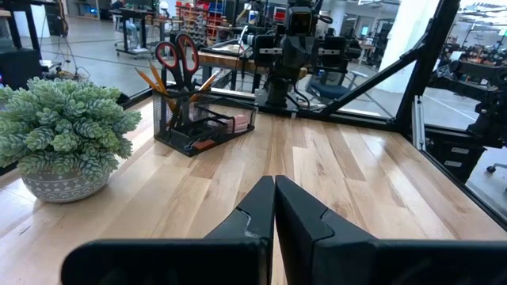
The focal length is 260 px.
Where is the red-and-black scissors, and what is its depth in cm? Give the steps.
Location: (171, 52)
Edges: (171, 43), (192, 84)
Size in pixels = sqrt((192 - 171)^2 + (84 - 43)^2) = 46 px
Physical size: about 8.0 cm
Distance from the camera = focal length * physical size / size in pixels = 260 * 8.0 / 46 = 45.2 cm
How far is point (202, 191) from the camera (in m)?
0.373
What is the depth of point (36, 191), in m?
0.302
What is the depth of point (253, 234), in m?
0.060
